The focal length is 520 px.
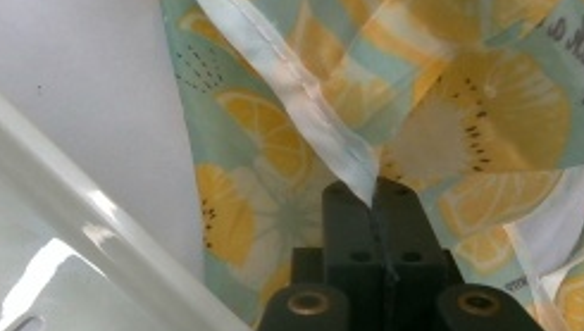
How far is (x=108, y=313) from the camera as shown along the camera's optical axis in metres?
0.133

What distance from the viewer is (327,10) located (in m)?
0.096

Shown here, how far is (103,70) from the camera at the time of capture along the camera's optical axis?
15.9 cm

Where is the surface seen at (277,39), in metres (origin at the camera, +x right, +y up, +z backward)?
(-0.003, 0.025, -0.104)

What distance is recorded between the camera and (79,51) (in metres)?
0.159

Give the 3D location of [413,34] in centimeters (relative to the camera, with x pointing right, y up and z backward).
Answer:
(2.6, 2.8, -11.0)

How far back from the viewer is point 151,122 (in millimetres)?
158

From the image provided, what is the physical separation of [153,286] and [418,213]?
0.246 feet

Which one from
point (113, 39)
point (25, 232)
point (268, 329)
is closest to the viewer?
point (268, 329)

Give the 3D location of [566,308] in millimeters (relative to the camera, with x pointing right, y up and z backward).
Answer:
(96, -50, -174)

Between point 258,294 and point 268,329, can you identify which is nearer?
point 268,329

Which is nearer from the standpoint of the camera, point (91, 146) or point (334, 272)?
point (334, 272)

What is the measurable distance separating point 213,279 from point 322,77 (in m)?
0.067

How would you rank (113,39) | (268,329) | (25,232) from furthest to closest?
(113,39) → (25,232) → (268,329)

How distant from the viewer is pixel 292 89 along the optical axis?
0.332 ft

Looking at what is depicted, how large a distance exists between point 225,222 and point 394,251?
0.068 meters

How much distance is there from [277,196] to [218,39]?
1.94 inches

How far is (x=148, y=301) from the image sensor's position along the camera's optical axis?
0.136 meters

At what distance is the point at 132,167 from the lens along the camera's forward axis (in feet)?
0.496

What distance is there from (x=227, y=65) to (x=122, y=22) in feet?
0.139

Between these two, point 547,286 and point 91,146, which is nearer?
point 91,146

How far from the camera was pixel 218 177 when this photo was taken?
5.64 inches
